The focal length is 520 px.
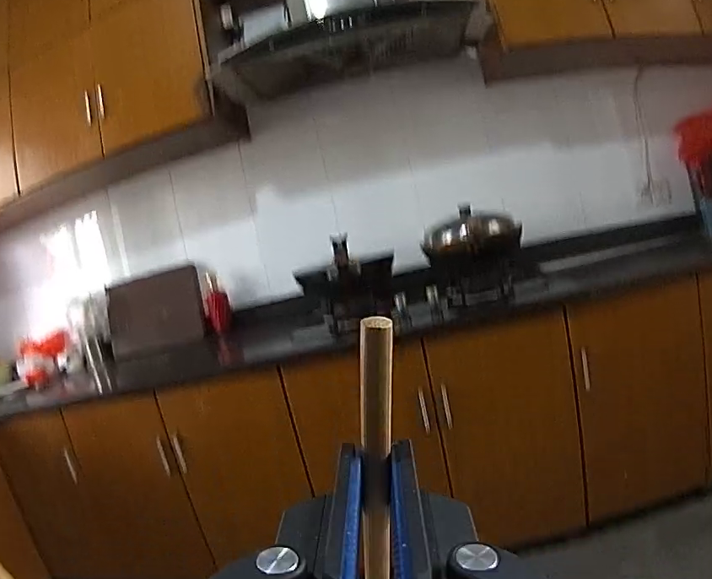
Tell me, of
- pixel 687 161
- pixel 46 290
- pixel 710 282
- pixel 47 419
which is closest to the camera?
pixel 710 282

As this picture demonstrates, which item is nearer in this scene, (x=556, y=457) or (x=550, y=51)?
(x=556, y=457)

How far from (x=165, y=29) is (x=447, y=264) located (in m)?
1.19

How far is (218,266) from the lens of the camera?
1.91 meters

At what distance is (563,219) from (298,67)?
1064 mm

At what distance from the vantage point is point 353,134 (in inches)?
71.93

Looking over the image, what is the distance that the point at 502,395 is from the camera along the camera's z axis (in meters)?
1.28

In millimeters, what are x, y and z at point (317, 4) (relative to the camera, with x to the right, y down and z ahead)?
(-129, -913, 1489)

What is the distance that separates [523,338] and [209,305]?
3.681ft

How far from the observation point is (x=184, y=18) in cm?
147.4

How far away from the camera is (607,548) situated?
1.24 meters

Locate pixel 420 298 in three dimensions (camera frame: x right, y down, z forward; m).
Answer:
(0.184, 0.025, 1.486)

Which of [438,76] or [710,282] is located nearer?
[710,282]

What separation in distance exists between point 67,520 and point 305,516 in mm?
1841

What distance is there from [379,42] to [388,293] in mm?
792

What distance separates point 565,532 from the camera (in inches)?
51.71

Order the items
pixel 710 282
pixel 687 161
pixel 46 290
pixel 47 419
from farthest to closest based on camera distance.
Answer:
1. pixel 46 290
2. pixel 687 161
3. pixel 47 419
4. pixel 710 282

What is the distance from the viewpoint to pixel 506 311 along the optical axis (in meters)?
1.26

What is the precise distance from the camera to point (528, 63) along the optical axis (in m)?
1.57

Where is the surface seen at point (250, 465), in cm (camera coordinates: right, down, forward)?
(-29.4, 48.2, 136.5)

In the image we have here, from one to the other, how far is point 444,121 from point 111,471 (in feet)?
5.32

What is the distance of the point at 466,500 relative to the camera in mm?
1324

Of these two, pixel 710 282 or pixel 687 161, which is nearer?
pixel 710 282
